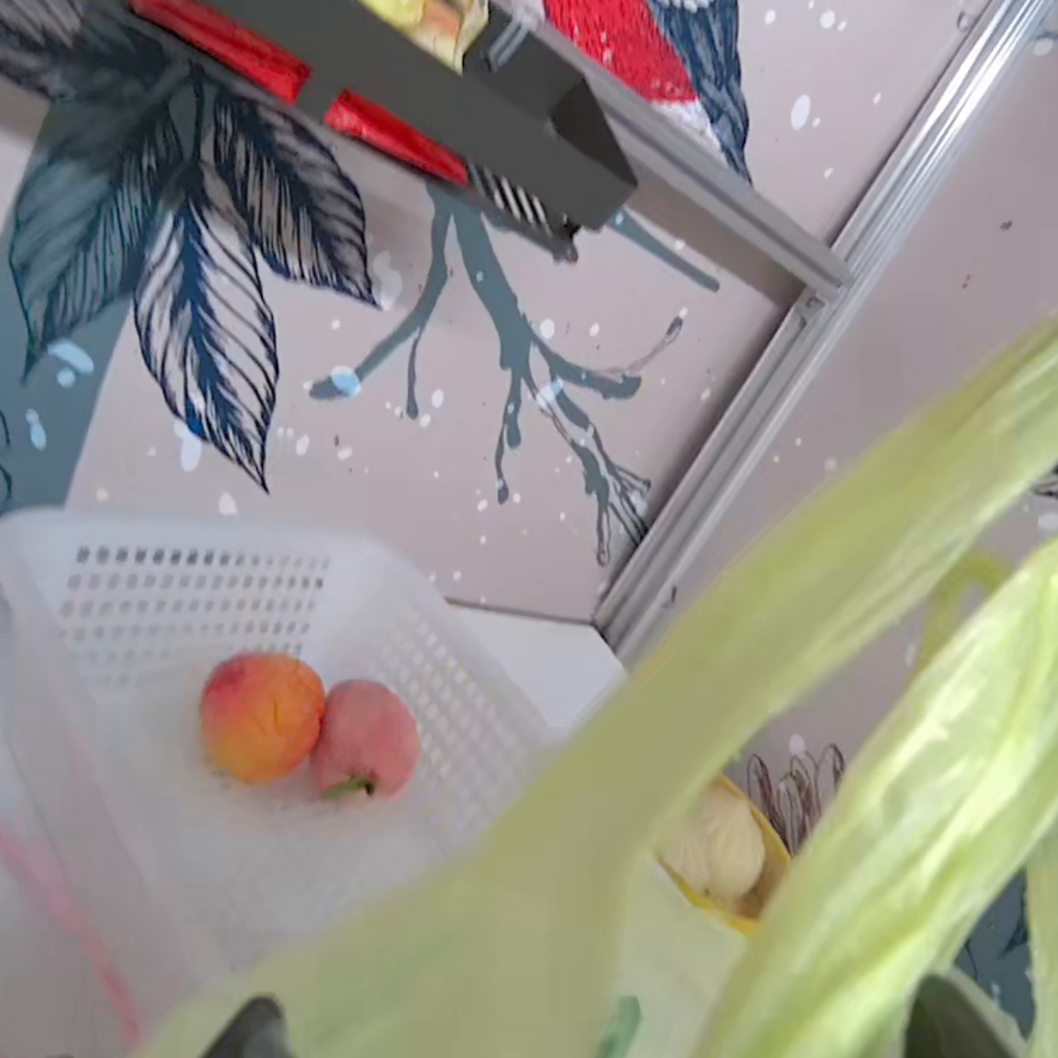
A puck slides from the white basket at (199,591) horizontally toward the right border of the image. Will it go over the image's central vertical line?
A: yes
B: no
A
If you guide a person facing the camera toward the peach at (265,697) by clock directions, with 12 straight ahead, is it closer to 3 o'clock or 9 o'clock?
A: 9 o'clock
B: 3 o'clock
B
